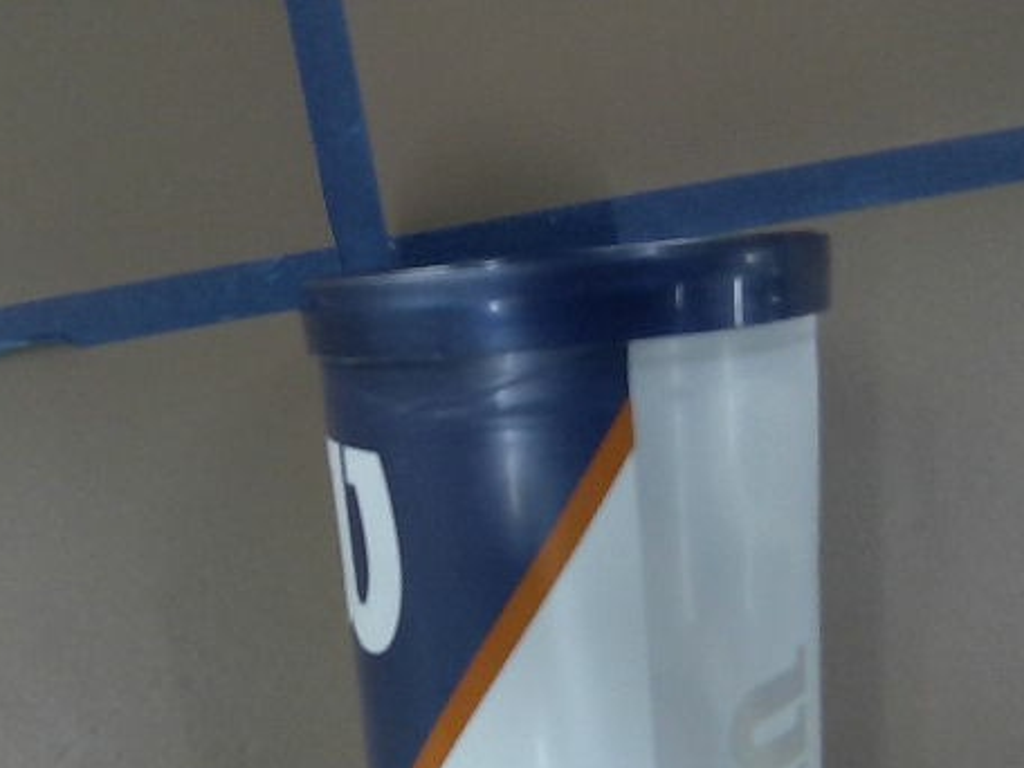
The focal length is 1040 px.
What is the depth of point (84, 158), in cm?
18.4
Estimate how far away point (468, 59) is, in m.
0.18
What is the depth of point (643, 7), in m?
0.18
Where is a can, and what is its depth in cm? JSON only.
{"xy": [573, 439], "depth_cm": 13.0}
